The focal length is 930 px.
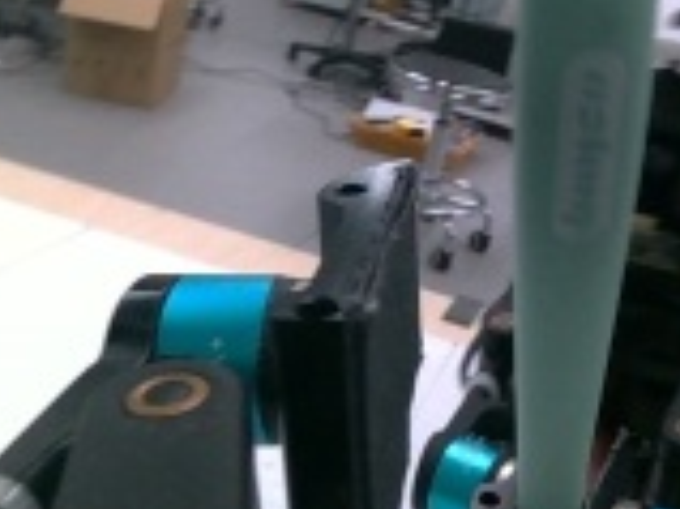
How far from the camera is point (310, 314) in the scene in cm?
8.5

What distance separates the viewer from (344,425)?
3.35 inches

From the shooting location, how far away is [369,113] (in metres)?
3.049

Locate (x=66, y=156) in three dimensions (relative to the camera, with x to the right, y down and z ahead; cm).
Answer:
(-67.2, -25.1, 245.1)

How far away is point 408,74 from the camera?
212.7cm

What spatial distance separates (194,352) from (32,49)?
3382 millimetres

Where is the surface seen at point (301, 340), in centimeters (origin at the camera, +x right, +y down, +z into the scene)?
(-0.3, 0.7, 8.4)

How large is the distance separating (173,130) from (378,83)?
1.229m

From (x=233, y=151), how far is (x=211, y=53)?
1.188 meters

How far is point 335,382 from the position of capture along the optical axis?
0.084 metres

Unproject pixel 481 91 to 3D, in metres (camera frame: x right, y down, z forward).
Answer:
(0.326, -0.374, 2.094)

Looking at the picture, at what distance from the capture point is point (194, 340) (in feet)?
0.291

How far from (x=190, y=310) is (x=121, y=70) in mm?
2894

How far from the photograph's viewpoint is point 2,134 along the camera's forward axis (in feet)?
8.184

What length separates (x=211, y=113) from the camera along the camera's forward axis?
119.27 inches

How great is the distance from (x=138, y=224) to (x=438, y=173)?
182.4 centimetres

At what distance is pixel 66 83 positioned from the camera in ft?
9.633
